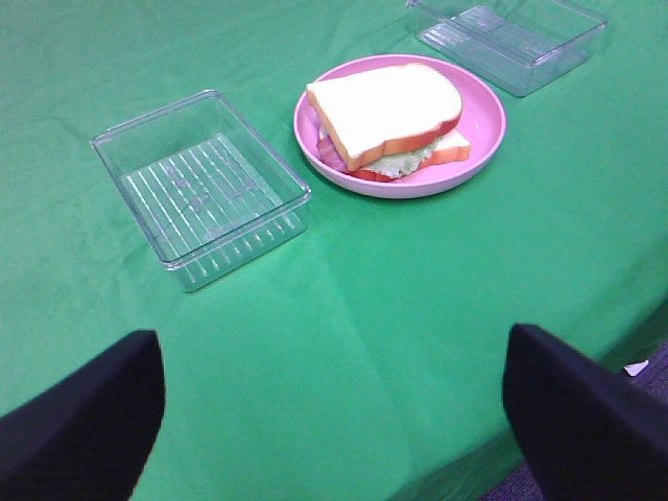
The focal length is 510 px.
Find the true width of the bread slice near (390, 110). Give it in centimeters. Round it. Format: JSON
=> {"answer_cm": 13}
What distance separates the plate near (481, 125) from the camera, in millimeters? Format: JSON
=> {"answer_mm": 531}
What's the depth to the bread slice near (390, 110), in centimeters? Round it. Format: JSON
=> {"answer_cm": 49}
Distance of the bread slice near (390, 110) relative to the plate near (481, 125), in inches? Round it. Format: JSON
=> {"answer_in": 4}
